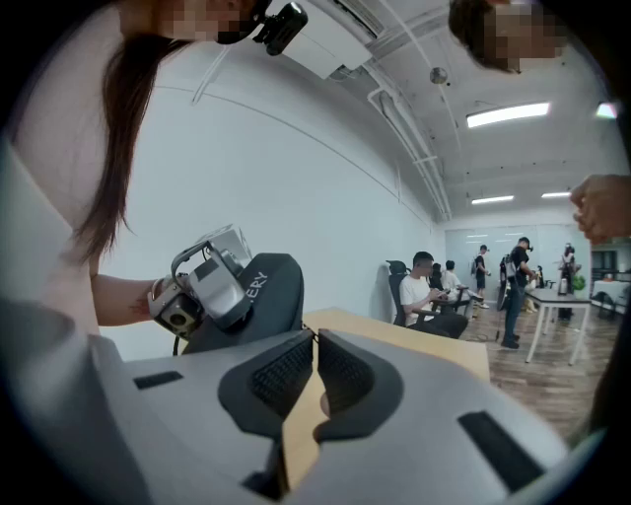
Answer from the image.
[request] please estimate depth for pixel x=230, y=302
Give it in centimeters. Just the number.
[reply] 7.3
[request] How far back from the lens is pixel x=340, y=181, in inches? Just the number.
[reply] 49.5
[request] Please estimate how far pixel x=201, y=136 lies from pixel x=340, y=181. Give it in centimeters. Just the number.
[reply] 110.9
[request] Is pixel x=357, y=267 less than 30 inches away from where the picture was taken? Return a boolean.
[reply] false
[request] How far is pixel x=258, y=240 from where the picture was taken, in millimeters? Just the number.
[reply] 824
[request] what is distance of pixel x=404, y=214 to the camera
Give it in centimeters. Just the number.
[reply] 218.7
